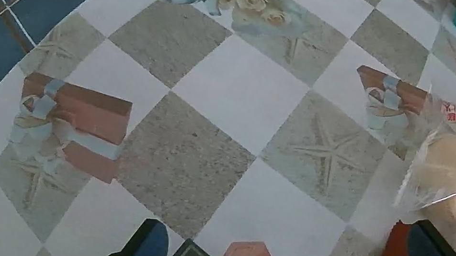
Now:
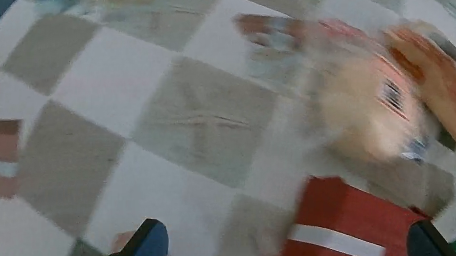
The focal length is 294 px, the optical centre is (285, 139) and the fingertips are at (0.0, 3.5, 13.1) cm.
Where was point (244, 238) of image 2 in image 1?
out of view
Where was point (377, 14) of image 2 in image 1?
out of view
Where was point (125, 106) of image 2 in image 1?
[256, 124]
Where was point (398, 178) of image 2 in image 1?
out of view
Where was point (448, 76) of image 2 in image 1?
out of view
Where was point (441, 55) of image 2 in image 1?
out of view
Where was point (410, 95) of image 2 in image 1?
out of view
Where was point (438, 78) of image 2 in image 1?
out of view
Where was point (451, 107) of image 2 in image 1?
out of view
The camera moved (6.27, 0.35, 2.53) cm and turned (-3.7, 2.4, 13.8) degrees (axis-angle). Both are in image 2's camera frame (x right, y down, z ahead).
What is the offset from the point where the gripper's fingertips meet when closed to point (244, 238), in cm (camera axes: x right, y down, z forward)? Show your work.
Match in image 1: out of view, so can't triangulate
Depth by eye: about 13.9 cm
Right of the camera: about -2.1 cm
Down from the camera: about 4.9 cm
Offset = (right, down, depth) - fingertips = (-2.1, 4.9, 13.9) - (0.0, 3.5, 13.1) = (-2.1, 1.4, 0.8) cm
If I closed now, would that point be between the fingertips? maybe
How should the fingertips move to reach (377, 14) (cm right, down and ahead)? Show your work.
Match in image 1: out of view, so can't triangulate
Depth by eye: about 21.7 cm
Right of the camera: about 7.5 cm
Down from the camera: about -10.2 cm
Offset = (right, down, depth) - fingertips = (7.5, -10.2, 21.7) - (0.0, 3.5, 13.1) = (7.5, -13.7, 8.6) cm
If I closed now, would that point be between the fingertips? no
